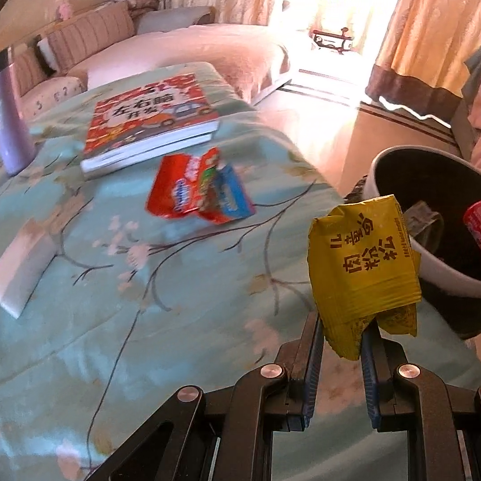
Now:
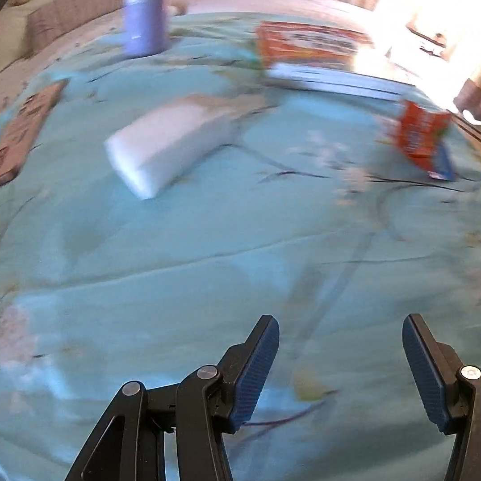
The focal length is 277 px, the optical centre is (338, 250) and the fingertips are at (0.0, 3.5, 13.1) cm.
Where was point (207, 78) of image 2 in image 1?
[50, 189]
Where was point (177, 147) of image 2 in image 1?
[16, 278]
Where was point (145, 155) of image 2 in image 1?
[3, 289]
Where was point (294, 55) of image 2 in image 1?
[102, 142]
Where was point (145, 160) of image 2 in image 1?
[3, 293]
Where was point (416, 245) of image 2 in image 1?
[186, 311]
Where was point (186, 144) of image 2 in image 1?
[21, 274]
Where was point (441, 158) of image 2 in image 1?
[229, 197]
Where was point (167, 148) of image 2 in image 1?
[11, 281]
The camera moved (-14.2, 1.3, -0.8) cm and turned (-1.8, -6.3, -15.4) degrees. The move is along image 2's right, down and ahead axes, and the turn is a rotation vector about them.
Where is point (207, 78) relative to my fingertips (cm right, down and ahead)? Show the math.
Match in image 1: (50, 189)
Lens distortion: too large to triangulate
Depth ≈ 20.7 cm
Right of the camera ≈ -12.6 cm
Down from the camera ≈ -16.6 cm
From the fingertips = (right, down, depth) − fingertips = (-12.6, -16.6, 20.7) − (0.0, 3.5, 13.1) = (-12.6, -20.1, 7.6) cm
Between the fingers? no
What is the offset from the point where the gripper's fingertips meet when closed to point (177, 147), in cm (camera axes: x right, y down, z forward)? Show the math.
Match in image 1: (16, 278)
Lens distortion: too large to triangulate
Depth ≈ 13.6 cm
Right of the camera ≈ -9.6 cm
Down from the camera ≈ -6.1 cm
From the fingertips = (right, down, depth) − fingertips = (-9.6, -6.1, 13.6) − (0.0, 3.5, 13.1) = (-9.6, -9.6, 0.5) cm
Between the fingers? no
